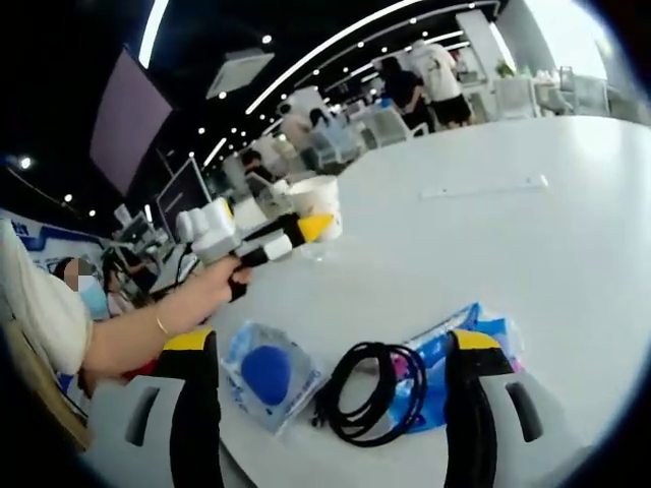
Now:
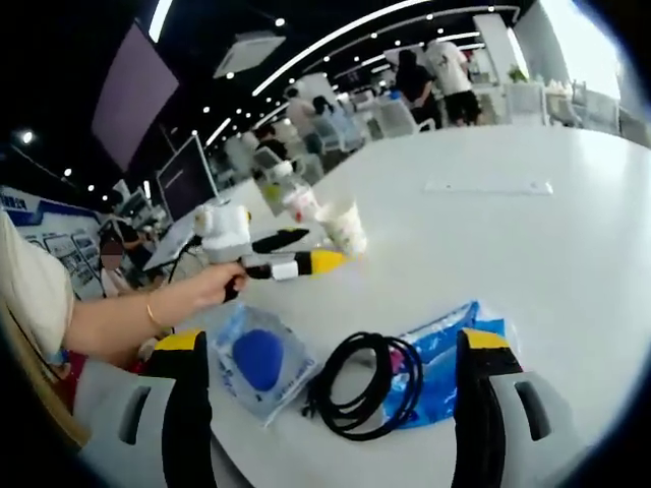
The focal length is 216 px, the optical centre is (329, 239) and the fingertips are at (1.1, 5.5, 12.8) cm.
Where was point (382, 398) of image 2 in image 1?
[387, 404]
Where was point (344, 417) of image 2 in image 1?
[352, 425]
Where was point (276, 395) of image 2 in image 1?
[285, 408]
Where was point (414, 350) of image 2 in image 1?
[418, 355]
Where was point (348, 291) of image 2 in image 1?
[349, 302]
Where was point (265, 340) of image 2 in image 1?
[273, 355]
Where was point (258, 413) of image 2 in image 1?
[269, 426]
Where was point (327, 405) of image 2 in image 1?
[335, 414]
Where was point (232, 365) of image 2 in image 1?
[241, 382]
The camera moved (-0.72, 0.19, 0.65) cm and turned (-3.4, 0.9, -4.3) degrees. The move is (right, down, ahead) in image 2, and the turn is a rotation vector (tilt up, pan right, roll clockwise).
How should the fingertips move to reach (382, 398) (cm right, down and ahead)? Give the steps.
Same point in image 1: (387, 404)
Lens distortion: too large to triangulate
Depth: about 12.7 cm
Right of the camera: about 4.0 cm
Down from the camera: about 12.0 cm
From the fingertips = (right, down, depth) - fingertips = (4.0, 12.0, 12.7) - (1.1, 5.5, 12.8) = (2.9, 6.5, -0.1) cm
Would the fingertips close on that exact spot? no
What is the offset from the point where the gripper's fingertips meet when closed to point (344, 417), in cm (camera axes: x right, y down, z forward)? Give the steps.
Same point in image 1: (352, 425)
Lens distortion: too large to triangulate
Depth: about 13.7 cm
Right of the camera: about 1.2 cm
Down from the camera: about 15.1 cm
From the fingertips = (right, down, depth) - fingertips = (1.2, 15.1, 13.7) - (1.1, 5.5, 12.8) = (0.1, 9.6, 0.9) cm
Would the fingertips close on that exact spot? no
